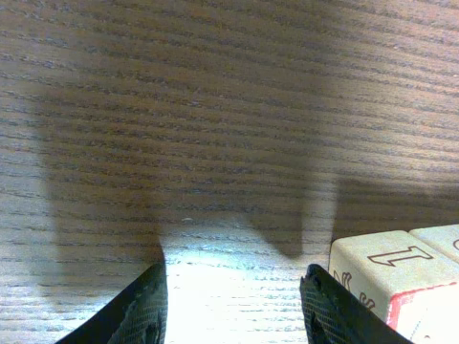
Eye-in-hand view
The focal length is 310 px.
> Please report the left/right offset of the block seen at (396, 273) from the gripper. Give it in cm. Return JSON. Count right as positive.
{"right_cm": 4.7}
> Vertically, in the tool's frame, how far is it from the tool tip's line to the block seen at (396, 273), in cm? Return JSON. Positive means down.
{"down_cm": -0.9}
